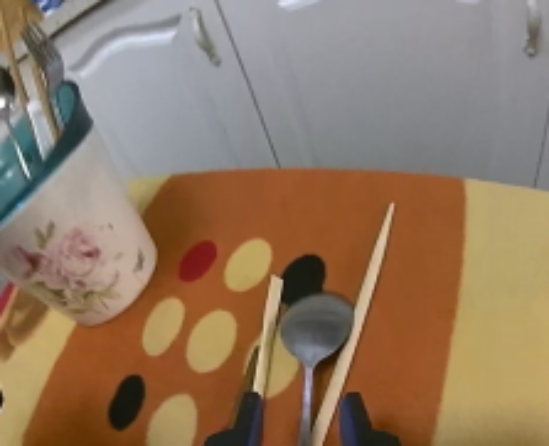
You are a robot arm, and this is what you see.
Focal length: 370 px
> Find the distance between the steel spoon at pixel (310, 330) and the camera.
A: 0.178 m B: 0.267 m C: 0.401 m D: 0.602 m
A
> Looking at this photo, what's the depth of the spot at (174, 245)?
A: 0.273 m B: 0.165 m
A
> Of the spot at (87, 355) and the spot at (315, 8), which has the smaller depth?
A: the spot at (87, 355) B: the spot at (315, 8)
A
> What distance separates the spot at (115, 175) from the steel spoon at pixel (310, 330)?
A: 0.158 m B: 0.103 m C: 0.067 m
A
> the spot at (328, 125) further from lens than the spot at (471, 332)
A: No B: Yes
B
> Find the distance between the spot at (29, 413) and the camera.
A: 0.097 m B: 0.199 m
B
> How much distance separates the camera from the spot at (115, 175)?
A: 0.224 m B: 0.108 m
A
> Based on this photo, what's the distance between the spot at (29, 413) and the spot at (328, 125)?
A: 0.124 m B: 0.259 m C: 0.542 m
C
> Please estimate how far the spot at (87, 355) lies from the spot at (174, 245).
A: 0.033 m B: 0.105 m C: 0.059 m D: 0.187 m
B
